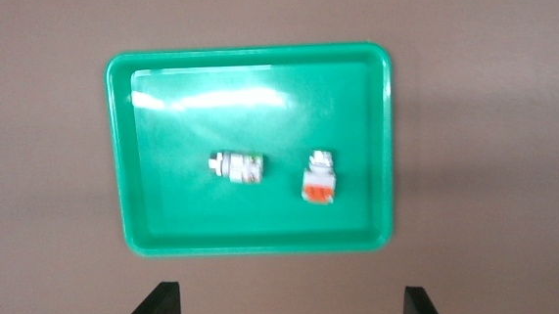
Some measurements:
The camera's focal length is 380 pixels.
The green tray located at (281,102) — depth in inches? 18.5 inches.
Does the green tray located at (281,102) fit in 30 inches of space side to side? Yes.
